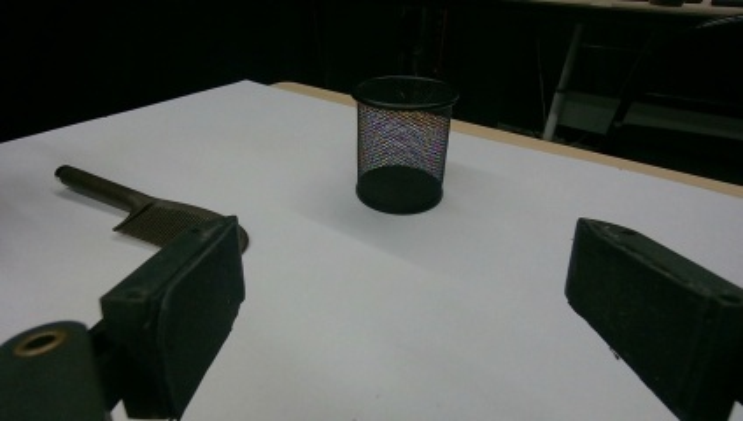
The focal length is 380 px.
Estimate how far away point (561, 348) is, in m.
0.23
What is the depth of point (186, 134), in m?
0.48
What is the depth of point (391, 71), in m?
1.66
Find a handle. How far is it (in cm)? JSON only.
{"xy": [93, 186], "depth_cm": 33.8}
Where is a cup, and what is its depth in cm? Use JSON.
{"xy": [410, 146], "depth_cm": 30.2}
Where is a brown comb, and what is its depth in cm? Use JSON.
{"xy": [158, 218], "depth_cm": 31.3}
